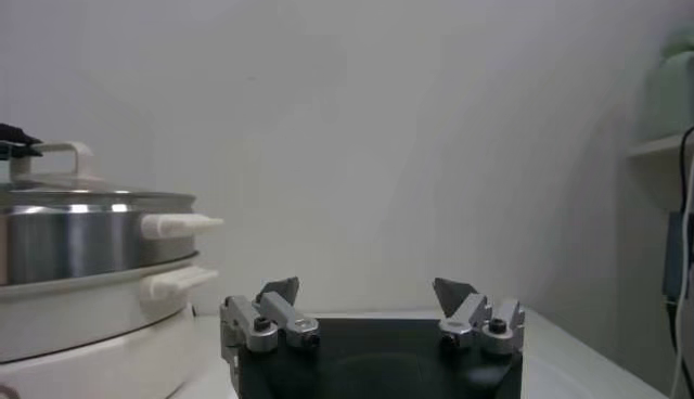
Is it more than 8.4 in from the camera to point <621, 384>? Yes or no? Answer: yes
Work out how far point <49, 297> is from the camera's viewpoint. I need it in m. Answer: ~0.282 m
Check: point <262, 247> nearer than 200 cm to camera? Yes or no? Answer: yes
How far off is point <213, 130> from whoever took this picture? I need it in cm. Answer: ~70.5 cm
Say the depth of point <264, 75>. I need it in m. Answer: ~0.702 m
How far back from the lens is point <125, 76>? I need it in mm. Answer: ~715 mm
